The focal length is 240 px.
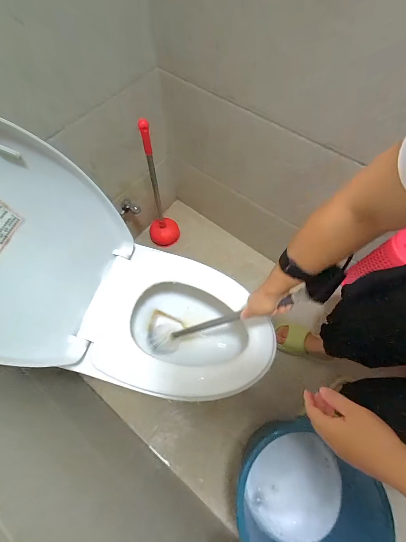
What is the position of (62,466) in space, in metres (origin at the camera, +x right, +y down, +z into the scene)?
(-0.299, 0.415, 0.505)

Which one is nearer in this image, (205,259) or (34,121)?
(34,121)

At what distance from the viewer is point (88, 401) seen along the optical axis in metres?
0.796

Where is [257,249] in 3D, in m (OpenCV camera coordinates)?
(0.248, -0.098, 1.077)

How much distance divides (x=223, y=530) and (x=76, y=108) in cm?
122.7

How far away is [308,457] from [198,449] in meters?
0.359

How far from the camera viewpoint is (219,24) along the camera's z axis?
552mm

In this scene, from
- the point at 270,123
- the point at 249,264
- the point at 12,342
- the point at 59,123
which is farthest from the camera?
the point at 249,264

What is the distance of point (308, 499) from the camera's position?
709 millimetres

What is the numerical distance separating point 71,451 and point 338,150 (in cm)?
93.1

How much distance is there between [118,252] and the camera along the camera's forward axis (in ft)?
2.081

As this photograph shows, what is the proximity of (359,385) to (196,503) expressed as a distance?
624 millimetres

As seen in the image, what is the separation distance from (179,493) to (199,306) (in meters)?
0.588

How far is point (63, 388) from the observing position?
757mm

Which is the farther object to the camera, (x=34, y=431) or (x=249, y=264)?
(x=249, y=264)

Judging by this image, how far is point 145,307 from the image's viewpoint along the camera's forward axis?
2.469 ft

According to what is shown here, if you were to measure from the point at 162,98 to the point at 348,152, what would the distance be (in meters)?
0.603

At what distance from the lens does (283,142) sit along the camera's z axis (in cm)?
61.8

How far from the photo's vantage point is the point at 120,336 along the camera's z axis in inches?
22.65

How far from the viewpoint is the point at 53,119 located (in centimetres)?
64.0

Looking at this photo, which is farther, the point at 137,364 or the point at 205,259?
the point at 205,259

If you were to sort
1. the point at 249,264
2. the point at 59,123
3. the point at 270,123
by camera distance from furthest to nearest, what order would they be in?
the point at 249,264, the point at 59,123, the point at 270,123

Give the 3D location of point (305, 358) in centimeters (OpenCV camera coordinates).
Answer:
(38.4, 32.8, 89.3)
